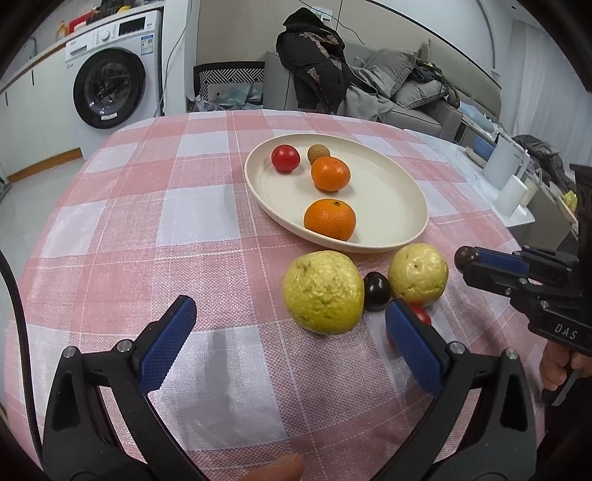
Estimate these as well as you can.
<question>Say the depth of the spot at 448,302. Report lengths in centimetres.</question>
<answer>16.1 centimetres</answer>
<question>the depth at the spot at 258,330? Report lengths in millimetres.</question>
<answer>133 millimetres</answer>
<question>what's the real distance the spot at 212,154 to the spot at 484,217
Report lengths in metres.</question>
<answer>0.432 metres</answer>
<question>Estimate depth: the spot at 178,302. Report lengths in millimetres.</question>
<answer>98 millimetres</answer>
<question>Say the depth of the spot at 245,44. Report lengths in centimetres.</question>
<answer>120.7 centimetres</answer>
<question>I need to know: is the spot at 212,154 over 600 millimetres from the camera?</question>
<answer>No</answer>
